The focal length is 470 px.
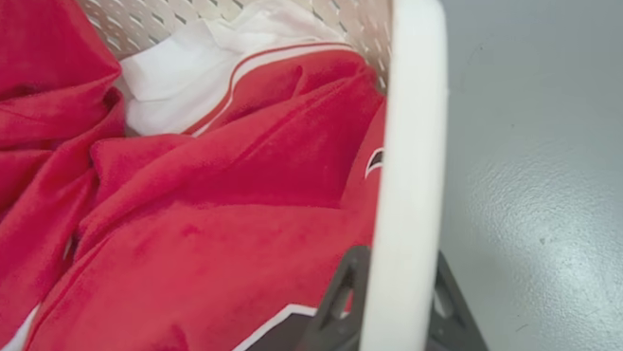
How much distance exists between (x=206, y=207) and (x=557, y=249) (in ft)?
0.492

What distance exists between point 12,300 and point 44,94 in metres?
0.087

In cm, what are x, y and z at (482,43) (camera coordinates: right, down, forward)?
(7.8, -6.1, 21.0)

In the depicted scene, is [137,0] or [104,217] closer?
[104,217]

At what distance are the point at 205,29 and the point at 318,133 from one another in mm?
85

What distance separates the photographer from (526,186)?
0.199m

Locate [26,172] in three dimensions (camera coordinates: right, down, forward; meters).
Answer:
(-0.121, -0.001, 0.215)

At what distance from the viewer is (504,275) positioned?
0.199 m

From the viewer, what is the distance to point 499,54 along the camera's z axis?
0.207 meters

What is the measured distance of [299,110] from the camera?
0.173m

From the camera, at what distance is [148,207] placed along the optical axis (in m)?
0.185

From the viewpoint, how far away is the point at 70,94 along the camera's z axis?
0.219 metres

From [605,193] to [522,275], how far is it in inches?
2.01

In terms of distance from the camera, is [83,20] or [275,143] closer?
[275,143]

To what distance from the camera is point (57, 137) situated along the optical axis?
220 millimetres

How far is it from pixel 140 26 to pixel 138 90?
2.9 cm

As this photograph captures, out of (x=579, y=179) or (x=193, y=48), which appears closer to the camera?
(x=579, y=179)

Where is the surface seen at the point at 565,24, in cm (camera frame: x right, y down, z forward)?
(11.3, -6.8, 19.9)

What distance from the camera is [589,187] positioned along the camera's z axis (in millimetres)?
191

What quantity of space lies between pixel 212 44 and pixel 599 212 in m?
0.188

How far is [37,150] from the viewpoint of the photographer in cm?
21.6
